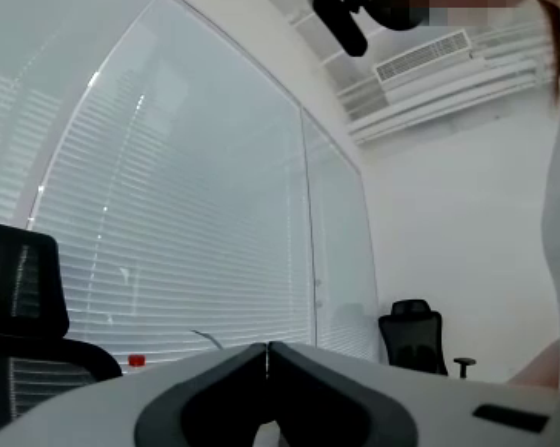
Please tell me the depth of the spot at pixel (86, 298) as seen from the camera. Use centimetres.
39.7 centimetres
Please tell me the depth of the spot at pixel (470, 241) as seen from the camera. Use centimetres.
165.9 centimetres
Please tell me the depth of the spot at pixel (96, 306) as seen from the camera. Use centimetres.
40.8 centimetres
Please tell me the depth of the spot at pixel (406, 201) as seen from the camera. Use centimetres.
207.3 centimetres
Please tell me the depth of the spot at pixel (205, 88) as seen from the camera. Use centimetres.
84.0 centimetres
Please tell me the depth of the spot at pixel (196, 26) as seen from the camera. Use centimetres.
86.6 centimetres
